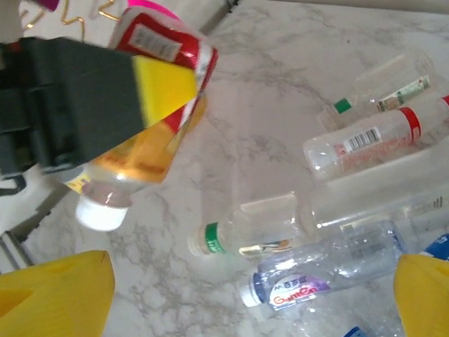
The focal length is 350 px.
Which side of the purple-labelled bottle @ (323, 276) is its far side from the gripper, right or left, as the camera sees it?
Right.
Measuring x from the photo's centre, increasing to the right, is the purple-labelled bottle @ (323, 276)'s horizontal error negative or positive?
Positive.
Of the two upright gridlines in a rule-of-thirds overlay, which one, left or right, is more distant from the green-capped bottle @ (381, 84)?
Left.
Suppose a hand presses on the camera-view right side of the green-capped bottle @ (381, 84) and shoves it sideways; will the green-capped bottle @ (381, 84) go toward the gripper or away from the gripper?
Toward the gripper.
